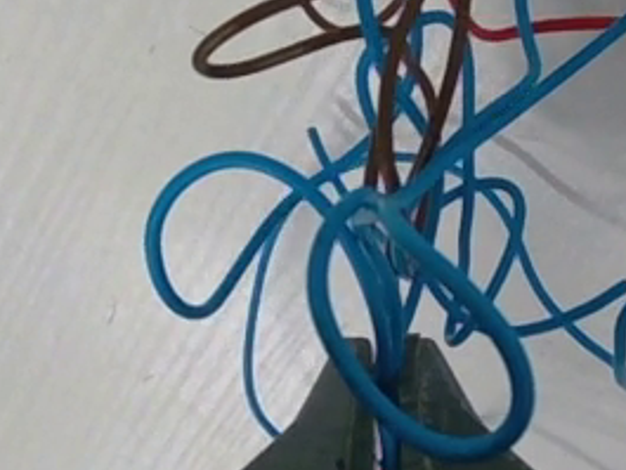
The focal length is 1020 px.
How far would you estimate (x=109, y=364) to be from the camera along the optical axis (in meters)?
0.259

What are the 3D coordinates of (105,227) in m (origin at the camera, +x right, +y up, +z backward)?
(-0.047, 0.002, -0.239)

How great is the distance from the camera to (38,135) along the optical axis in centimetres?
23.4

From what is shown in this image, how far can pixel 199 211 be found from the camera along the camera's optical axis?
0.228 meters

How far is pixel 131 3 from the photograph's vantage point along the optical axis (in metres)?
0.210

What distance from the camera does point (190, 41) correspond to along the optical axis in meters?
0.209

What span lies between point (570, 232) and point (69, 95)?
11.1 centimetres

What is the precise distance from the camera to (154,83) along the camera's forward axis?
0.710 feet

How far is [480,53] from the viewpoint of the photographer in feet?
0.613

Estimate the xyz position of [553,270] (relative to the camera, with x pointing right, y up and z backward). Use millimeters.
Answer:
(49, -7, -202)

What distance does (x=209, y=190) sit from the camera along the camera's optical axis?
0.224 metres

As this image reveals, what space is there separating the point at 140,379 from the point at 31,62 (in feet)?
0.267

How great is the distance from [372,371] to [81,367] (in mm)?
153

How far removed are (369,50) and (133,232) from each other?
0.076 m

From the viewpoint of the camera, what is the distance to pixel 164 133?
0.726 ft

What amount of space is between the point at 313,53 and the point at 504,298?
63mm

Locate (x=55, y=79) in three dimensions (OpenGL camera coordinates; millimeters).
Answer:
(-55, 34, -225)
